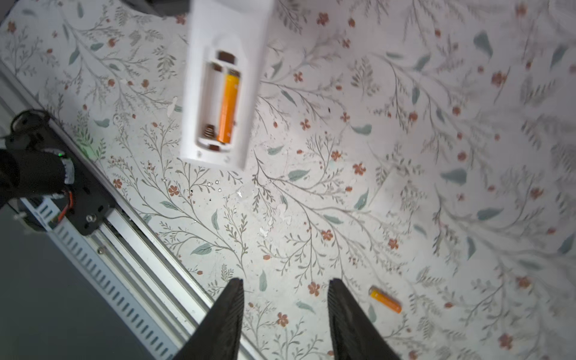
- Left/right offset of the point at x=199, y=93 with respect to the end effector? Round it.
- 5 cm left
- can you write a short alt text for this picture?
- a gripper's dark fingers reach over a pale floral cloth with a small orange stick on it and a white holder above.
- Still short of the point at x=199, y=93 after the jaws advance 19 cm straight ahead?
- No
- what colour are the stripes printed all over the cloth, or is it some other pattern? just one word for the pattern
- floral
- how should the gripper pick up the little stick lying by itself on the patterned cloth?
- close the fingers gently around its middle, keeping them just above the cloth so the fabric doesn't get pinched.
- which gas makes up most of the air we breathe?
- nitrogen
